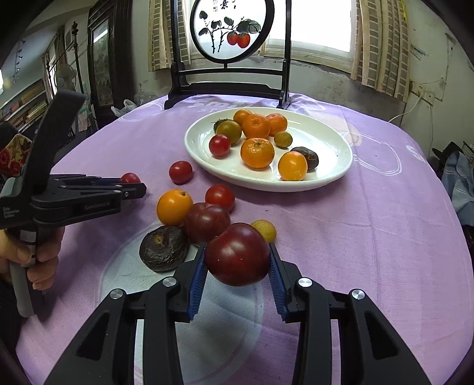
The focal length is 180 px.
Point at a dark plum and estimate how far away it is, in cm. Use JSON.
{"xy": [237, 253], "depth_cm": 9.6}
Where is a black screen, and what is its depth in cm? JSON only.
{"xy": [229, 88], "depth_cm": 45.2}
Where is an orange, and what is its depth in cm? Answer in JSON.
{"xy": [174, 207], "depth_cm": 15.9}
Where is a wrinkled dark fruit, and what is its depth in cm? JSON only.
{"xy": [163, 251], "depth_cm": 13.9}
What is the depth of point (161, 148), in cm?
29.5
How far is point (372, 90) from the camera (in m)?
0.666
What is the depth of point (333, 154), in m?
0.258
